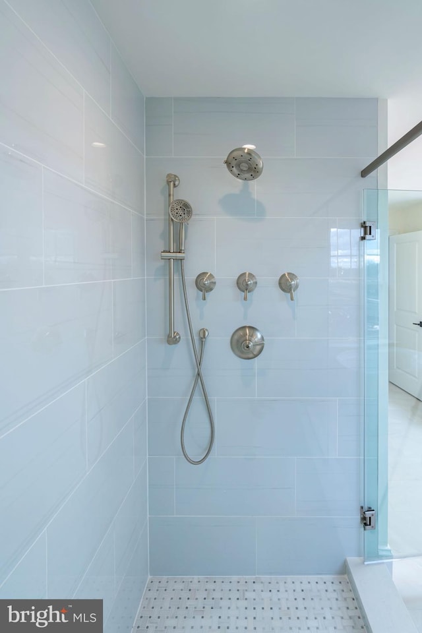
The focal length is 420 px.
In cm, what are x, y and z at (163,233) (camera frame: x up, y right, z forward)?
(42, -24, 212)

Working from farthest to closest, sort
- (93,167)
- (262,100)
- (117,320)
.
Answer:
(262,100) → (117,320) → (93,167)

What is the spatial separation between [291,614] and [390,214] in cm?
187

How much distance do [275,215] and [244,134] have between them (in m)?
0.43

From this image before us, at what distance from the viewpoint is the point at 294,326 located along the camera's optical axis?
212cm

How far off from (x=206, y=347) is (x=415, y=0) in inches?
61.5

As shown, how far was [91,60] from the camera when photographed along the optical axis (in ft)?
4.55

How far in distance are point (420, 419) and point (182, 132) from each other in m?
1.75

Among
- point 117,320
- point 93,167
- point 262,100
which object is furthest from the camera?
point 262,100

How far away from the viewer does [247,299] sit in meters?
2.11

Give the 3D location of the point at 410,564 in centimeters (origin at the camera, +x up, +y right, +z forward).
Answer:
(-116, 93, 198)

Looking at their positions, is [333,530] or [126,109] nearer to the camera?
[126,109]

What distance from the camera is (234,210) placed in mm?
2098

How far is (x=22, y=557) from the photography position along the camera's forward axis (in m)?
0.96

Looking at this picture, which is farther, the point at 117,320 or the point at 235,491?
the point at 235,491

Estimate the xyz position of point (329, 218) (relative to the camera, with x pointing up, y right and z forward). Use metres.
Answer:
(0.49, 0.59, 2.10)

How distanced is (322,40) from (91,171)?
3.32 feet

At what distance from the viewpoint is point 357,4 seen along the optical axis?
1.40 meters

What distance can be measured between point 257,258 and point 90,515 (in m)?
1.34

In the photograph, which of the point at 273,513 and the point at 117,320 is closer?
the point at 117,320

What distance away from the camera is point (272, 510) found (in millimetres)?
2150

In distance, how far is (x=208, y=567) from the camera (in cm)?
217

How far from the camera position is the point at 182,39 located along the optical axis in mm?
1602
